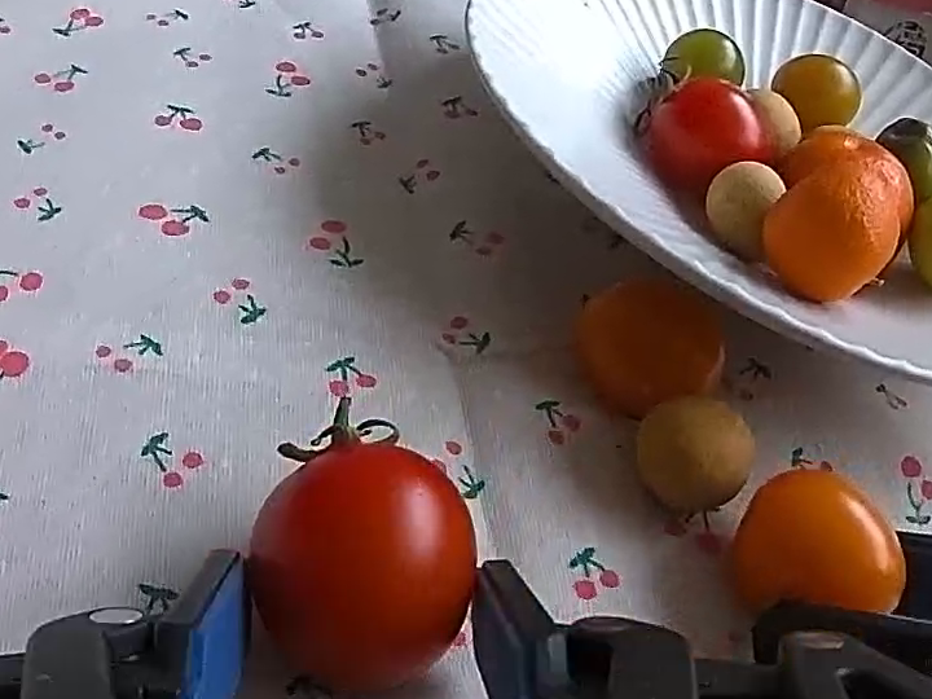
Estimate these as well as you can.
<question>In the actual world, the cherry-print cloth near (104, 203) is how far from the red tomato near (363, 548)? A rough figure will do.</question>
<answer>14 cm</answer>
<question>What's the distance from my viewpoint to the cherry-print cloth near (104, 203)? A rough figure will do.</question>
<answer>24 cm</answer>
<question>What's the actual width across the red tomato near (363, 548)? A rough figure will do.</question>
<answer>4 cm</answer>
<question>Tell me which of the white plate and the red tomato near (363, 548) is more distant from the lens.</question>
<answer>the white plate</answer>
<question>Checking: how far is the small orange fruit near (650, 343) from my camera right now? A rough figure will do.</question>
<answer>21 cm</answer>
